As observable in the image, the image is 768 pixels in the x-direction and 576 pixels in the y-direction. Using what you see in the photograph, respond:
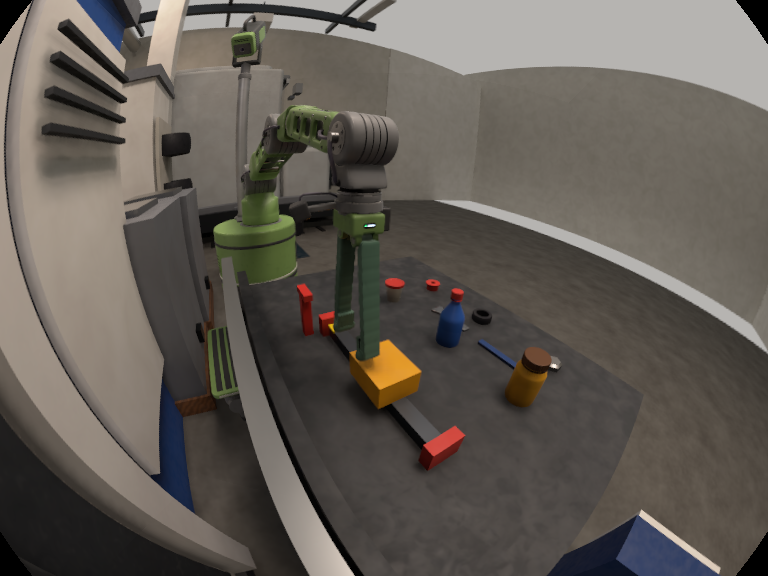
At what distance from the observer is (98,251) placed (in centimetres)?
55.8

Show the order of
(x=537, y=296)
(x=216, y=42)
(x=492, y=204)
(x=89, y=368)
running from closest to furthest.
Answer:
(x=89, y=368)
(x=537, y=296)
(x=216, y=42)
(x=492, y=204)

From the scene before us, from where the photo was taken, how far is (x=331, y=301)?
2.651 ft

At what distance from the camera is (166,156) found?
2.180 meters

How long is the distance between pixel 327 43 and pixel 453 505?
9.599 metres

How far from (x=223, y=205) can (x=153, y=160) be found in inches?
81.57

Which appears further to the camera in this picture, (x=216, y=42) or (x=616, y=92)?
(x=616, y=92)

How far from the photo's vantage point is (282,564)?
26.18 inches

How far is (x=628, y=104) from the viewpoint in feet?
15.397

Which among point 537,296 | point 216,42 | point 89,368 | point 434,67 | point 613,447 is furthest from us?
point 434,67

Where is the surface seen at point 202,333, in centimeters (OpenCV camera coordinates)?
(-123.2, 30.9, 156.1)

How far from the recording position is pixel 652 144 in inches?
178.72

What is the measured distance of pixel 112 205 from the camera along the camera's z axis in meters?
0.668

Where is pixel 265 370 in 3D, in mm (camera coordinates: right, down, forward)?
(-213, 148, 446)

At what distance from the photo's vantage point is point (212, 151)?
11.969 feet

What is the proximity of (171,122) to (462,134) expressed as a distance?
10.311 metres

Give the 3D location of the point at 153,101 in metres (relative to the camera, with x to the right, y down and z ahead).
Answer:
(-2.281, -1.845, 1.560)

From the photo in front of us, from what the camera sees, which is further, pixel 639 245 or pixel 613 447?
pixel 639 245

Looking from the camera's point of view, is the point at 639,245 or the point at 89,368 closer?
the point at 89,368

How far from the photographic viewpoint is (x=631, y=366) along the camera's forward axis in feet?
6.039

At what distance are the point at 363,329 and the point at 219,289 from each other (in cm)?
299.6

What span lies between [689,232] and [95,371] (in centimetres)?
1057.4

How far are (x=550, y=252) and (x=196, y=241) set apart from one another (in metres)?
6.097
